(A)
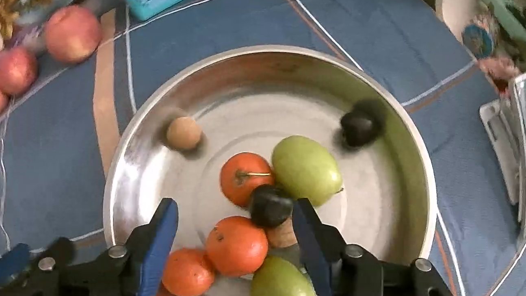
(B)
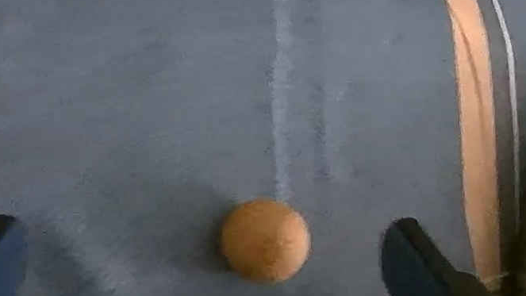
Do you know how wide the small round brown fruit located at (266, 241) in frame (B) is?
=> 1.0 inches
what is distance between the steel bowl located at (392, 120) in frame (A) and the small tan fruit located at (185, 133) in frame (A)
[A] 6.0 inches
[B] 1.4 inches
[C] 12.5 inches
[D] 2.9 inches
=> A
